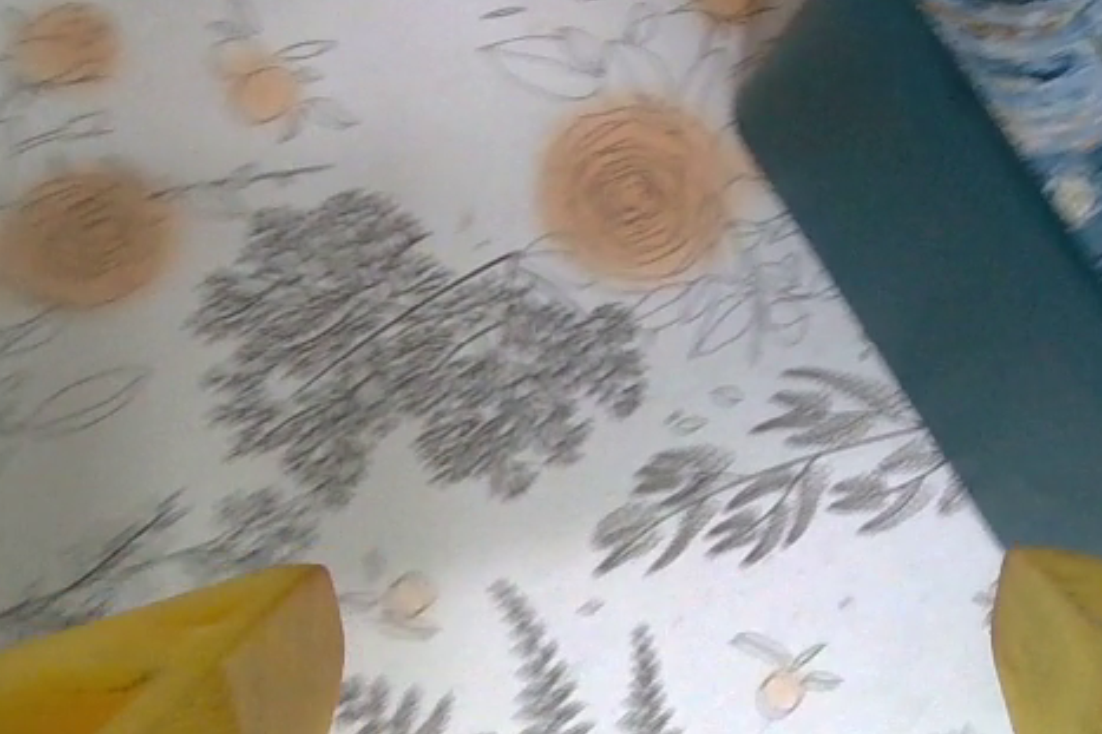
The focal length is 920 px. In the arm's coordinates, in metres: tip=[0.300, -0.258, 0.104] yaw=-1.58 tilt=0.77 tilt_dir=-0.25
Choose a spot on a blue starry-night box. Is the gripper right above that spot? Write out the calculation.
Blue starry-night box: at (949, 246)
Where the gripper would land: (564, 578)
Error right in the picture ≈ 0.056 m
Error up in the picture ≈ 0.053 m
Picture right, in the arm's axes = (cos(yaw), sin(yaw)) = (cos(-1.58), sin(-1.58)) = (-0.009, -1.000)
Picture up, in the arm's axes = (-sin(yaw), cos(yaw)) = (1.000, -0.009)
Move = error right * picture right + error up * picture up = 0.056 * (-0.009, -1.000) + 0.053 * (1.000, -0.009) = (0.052, -0.056) m
New position = tip + move = (0.300, -0.258) + (0.052, -0.056) = (0.352, -0.314) m
Length of the move = sqrt(0.052^2 + (-0.056)^2) = 0.076 m
Lined up (within 0.02 m)? 0.076 >= 0.02, so no
